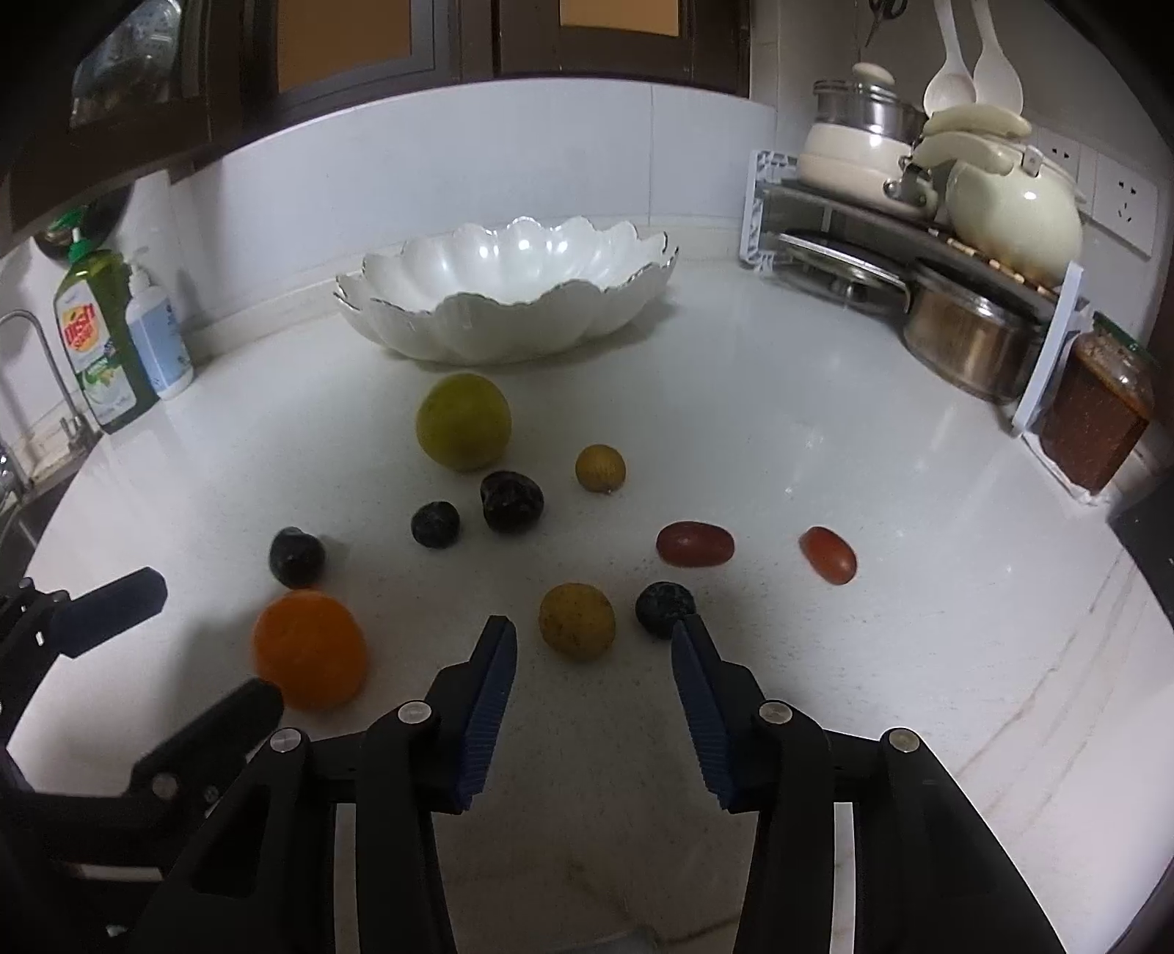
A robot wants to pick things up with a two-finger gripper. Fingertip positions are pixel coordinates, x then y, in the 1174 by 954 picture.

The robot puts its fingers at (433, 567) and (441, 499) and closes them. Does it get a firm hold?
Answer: Yes

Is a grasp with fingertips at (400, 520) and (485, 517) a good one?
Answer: No

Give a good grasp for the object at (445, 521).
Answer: [[427, 569], [445, 498]]

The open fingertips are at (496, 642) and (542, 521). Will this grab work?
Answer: No

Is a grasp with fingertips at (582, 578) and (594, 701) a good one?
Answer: Yes

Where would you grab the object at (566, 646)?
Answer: [[509, 639], [643, 629]]

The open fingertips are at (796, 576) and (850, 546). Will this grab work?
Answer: Yes

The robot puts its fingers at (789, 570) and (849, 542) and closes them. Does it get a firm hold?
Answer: Yes

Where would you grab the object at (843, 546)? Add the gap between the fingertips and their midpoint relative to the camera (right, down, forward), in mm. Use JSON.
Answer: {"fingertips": [[791, 521], [867, 598]], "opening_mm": 50, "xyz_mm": [102, 23, 176]}

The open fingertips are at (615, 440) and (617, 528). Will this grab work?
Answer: Yes

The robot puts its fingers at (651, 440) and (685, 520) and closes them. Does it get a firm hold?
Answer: No

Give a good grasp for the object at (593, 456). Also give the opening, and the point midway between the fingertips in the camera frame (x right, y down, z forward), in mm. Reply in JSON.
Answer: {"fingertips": [[553, 468], [655, 486]], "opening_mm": 49, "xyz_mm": [4, -13, 212]}

